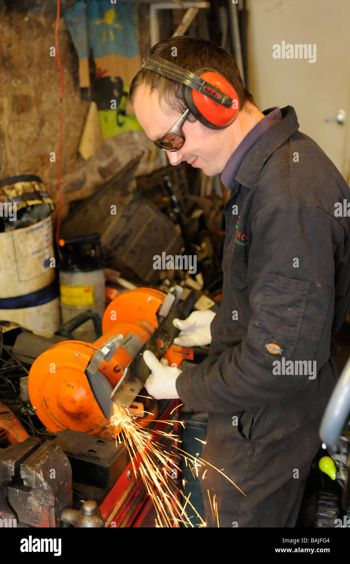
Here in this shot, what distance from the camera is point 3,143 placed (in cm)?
322

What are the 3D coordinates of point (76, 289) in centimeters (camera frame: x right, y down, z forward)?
(-68, 5, 327)

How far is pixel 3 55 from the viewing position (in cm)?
314

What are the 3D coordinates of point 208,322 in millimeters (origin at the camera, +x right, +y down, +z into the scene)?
(170, 206, 2414)

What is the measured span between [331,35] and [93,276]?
4.27m

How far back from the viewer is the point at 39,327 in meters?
3.17

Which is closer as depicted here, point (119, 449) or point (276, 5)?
point (119, 449)

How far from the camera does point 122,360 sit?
193 cm

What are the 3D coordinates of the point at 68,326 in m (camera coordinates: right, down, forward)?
(-0.58, 0.24, 2.55)

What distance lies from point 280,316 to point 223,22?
5776mm

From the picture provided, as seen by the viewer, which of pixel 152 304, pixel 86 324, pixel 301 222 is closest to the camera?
pixel 301 222

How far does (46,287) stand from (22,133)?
1163mm

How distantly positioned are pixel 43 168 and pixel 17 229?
3.77 feet

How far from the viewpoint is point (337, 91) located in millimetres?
5652

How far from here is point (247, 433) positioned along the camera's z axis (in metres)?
1.77

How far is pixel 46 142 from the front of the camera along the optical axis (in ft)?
12.3

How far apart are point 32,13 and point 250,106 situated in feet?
8.19

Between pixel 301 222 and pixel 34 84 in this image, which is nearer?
pixel 301 222

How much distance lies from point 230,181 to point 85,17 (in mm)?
3210

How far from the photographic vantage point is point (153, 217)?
432cm

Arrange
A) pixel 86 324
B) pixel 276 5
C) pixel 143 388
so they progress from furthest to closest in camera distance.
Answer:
pixel 276 5, pixel 86 324, pixel 143 388

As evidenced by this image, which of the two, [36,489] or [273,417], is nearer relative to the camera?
[36,489]

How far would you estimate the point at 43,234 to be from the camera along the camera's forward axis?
2982 mm
